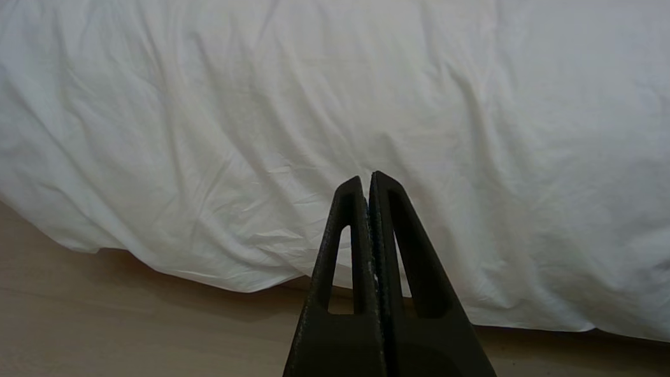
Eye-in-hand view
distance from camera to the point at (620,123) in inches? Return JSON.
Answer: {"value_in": 18}
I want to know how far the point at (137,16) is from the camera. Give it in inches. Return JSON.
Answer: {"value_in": 22}
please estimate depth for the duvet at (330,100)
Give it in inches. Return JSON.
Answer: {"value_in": 20}
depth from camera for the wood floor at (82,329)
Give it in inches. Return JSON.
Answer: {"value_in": 32}
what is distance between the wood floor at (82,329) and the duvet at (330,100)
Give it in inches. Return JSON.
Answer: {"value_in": 28}
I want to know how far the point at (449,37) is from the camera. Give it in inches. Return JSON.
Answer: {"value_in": 20}
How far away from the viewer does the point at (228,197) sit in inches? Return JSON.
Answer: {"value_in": 23}
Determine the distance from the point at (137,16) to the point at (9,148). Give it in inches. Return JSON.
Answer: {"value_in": 11}
